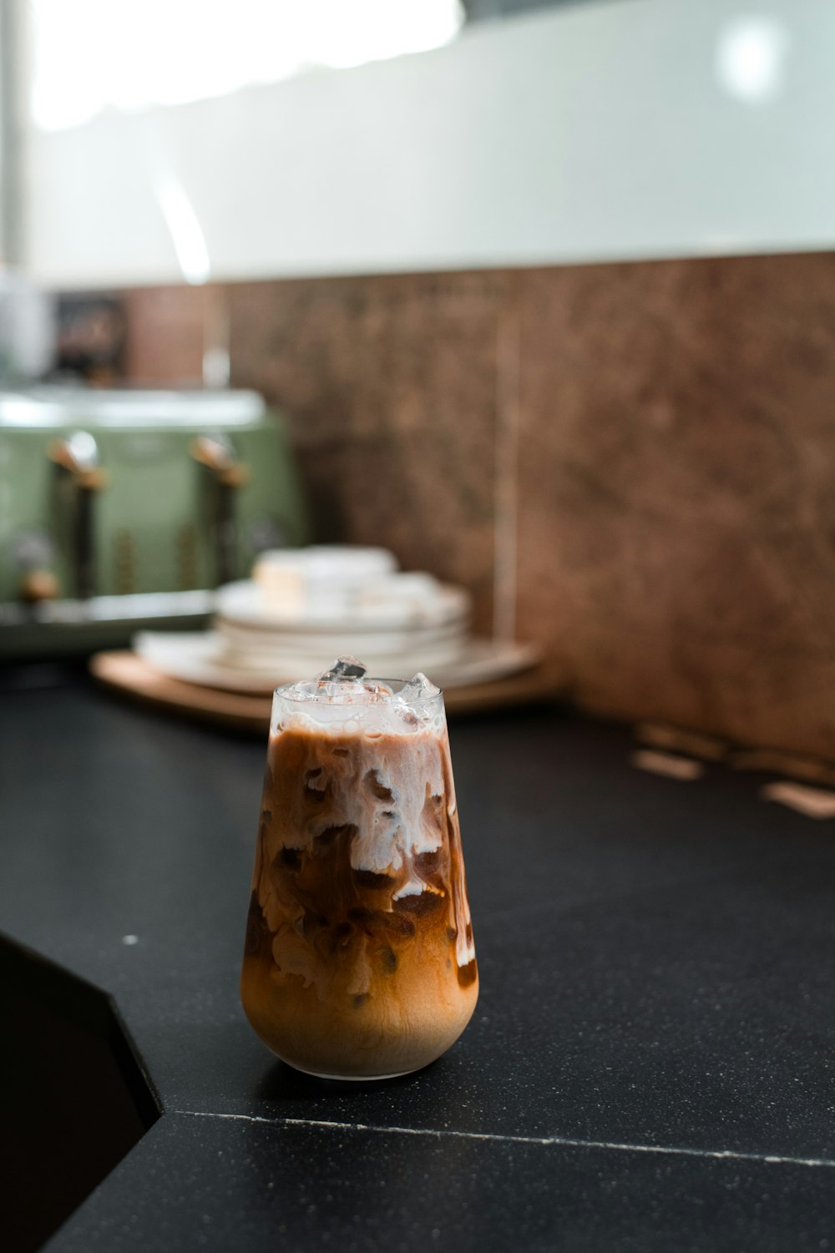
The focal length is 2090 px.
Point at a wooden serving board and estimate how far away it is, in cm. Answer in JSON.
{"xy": [260, 705], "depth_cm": 122.9}
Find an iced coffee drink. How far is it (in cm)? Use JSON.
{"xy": [357, 880], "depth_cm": 73.6}
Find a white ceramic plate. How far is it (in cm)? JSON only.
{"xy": [227, 677], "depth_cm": 126.6}
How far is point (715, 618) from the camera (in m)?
1.200
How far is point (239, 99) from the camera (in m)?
1.291
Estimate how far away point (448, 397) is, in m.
1.385
